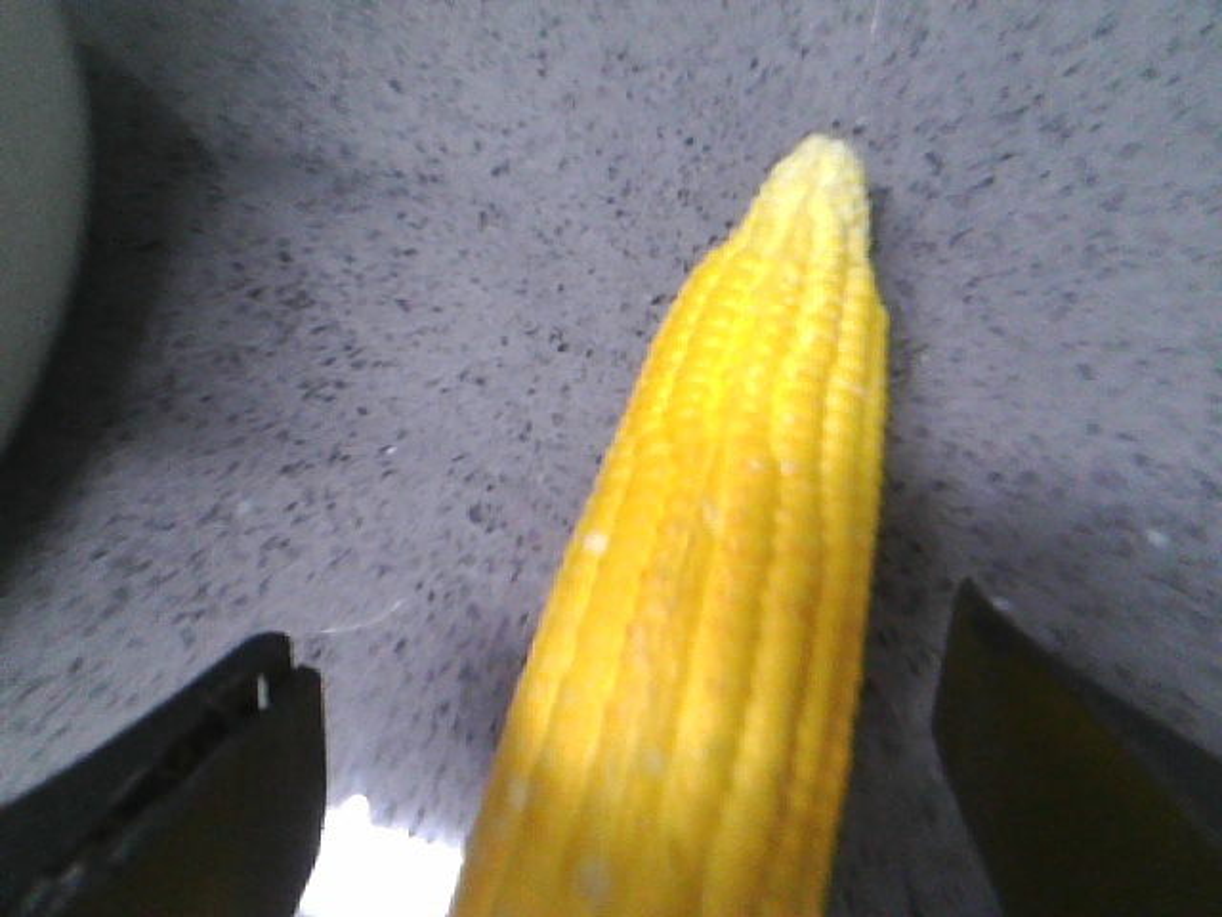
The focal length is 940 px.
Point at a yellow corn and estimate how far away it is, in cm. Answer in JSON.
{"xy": [673, 765], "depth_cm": 12.4}
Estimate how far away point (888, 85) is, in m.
0.211
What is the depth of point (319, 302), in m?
0.212
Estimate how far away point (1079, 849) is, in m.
0.085
